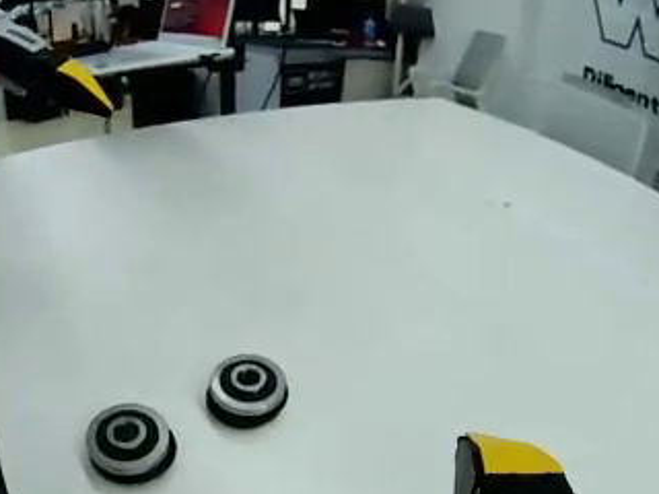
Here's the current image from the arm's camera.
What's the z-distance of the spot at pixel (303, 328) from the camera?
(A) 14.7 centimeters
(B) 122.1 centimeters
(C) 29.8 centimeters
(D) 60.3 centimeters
C
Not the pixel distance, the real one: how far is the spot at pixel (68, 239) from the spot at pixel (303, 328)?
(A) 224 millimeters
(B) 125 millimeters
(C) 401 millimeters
A
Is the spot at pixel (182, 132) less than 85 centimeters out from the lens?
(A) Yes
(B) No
A
